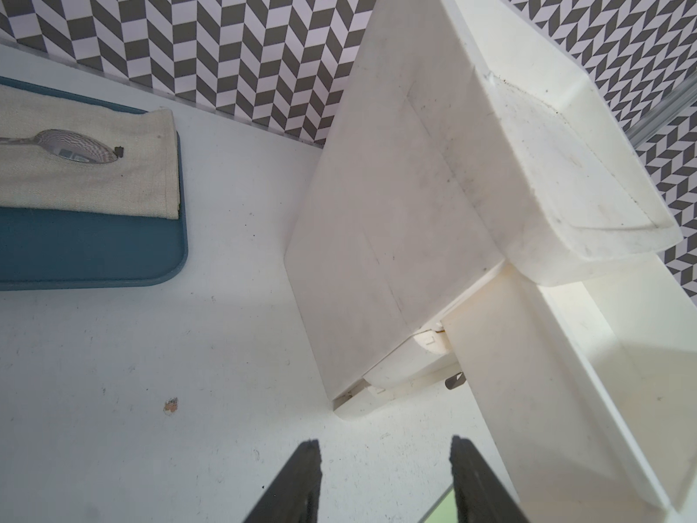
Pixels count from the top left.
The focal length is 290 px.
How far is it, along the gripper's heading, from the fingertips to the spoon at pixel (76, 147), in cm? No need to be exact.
About 25 centimeters.
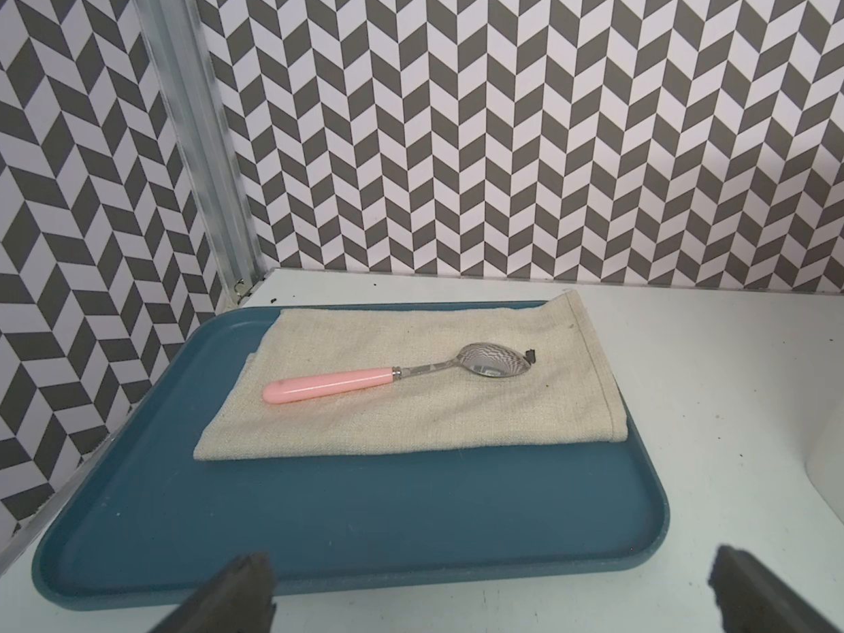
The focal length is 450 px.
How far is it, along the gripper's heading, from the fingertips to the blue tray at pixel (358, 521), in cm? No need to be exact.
About 11 centimeters.
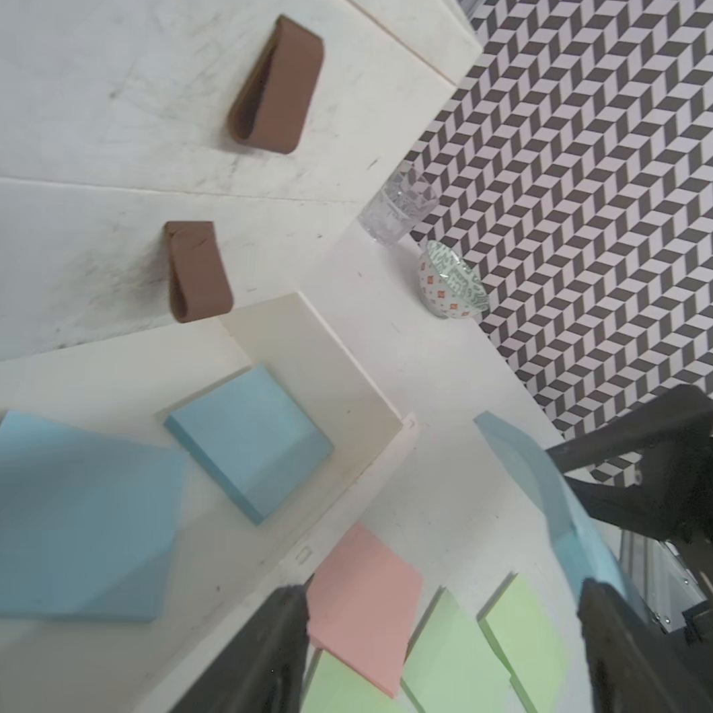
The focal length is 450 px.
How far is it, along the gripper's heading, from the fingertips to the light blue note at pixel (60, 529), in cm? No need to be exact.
About 8 centimeters.
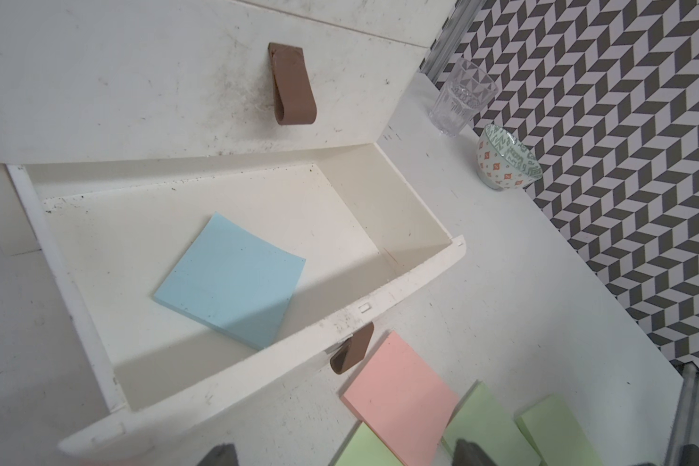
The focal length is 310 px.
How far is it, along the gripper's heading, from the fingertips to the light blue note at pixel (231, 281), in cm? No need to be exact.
About 14 centimeters.
